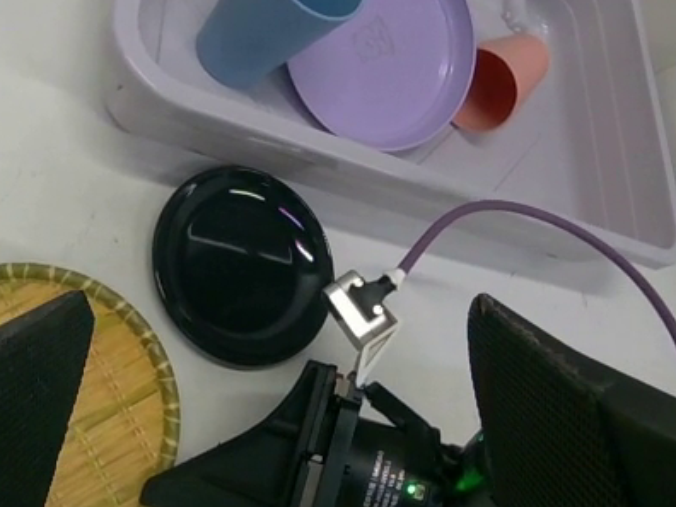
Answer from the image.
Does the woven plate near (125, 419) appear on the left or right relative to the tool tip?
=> Left
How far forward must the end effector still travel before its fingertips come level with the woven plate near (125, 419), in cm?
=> Approx. 9.0cm
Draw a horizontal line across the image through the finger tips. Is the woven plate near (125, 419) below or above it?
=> Below
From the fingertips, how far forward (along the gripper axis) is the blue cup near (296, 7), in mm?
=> Approx. 308mm
